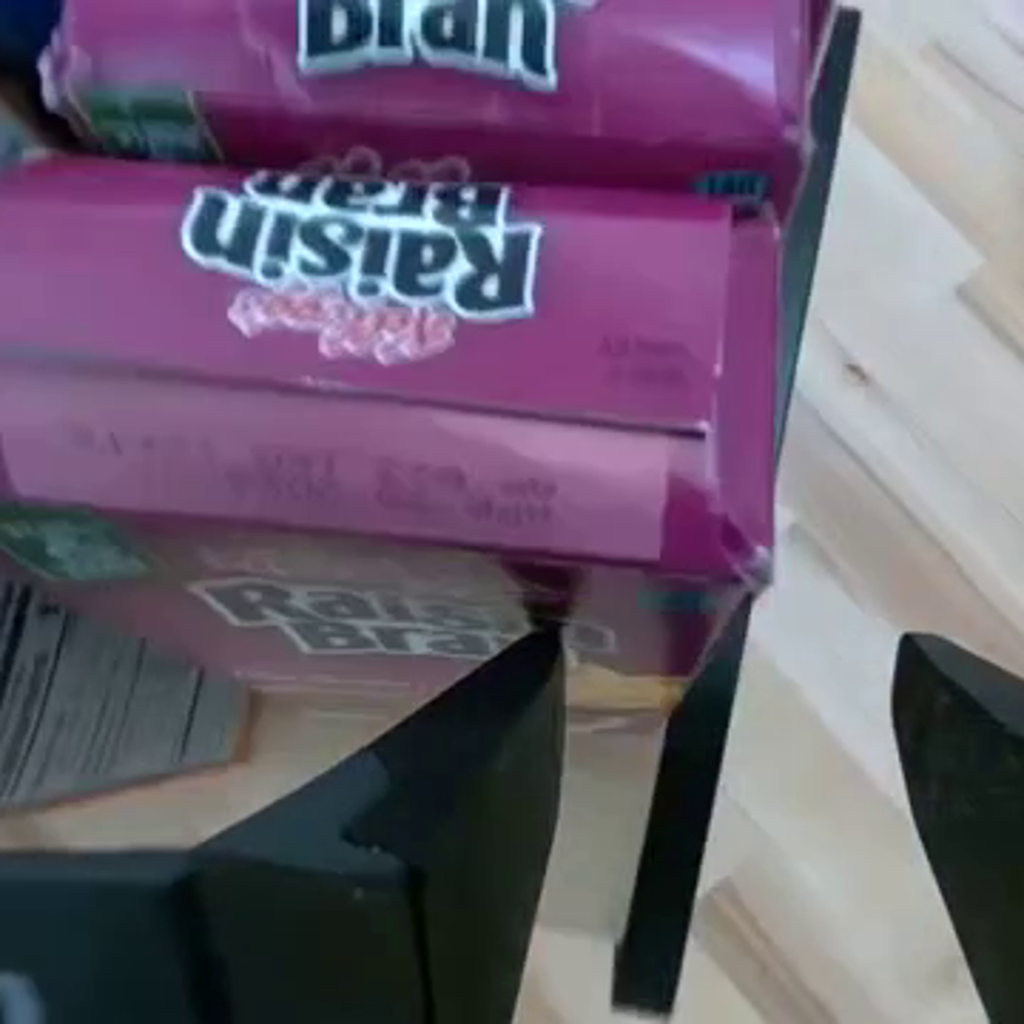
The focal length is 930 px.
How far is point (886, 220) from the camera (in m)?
0.381
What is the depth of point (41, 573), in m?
0.096
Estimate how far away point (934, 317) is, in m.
0.375
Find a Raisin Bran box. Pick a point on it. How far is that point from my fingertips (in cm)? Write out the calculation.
Where the fingertips would meet: at (738, 674), depth: about 10.9 cm
Raisin Bran box: at (627, 95), depth: about 8.3 cm
Ahead = object depth - fingertip depth = 8.3 - 10.9 = -2.6 cm
Right of the fingertips: about -1.2 cm
Down from the fingertips: about -5.6 cm
Distance = sqrt(ahead^2 + right^2 + down^2) = sqrt((-2.6)^2 + (-1.2)^2 + (-5.6)^2) = 6.3 cm
